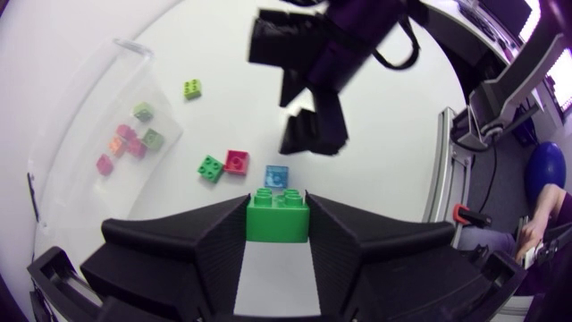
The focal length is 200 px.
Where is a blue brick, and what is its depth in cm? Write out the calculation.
Position in the image: (278, 175)
Opposite edges: (265, 177), (288, 178)
Size in pixels = √((288 − 265)² + (178 − 177)²) = 23 px
Actual size ≈ 3.3 cm
Depth = focal length × actual size ÷ size in pixels = 200 × 3.3 ÷ 23 = 28.7 cm
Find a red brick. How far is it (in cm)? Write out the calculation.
Position in the image: (238, 161)
Opposite edges: (234, 173), (238, 150)
Size in pixels = √((238 − 234)² + (173 − 150)²) = 23 px
Actual size ≈ 3.5 cm
Depth = focal length × actual size ÷ size in pixels = 200 × 3.5 ÷ 23 = 30.4 cm
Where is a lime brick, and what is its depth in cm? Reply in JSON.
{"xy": [193, 88], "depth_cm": 35.0}
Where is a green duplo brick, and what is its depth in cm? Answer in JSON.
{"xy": [278, 216], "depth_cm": 9.3}
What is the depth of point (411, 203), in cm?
27.9
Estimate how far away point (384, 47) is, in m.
0.418
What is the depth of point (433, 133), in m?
0.326
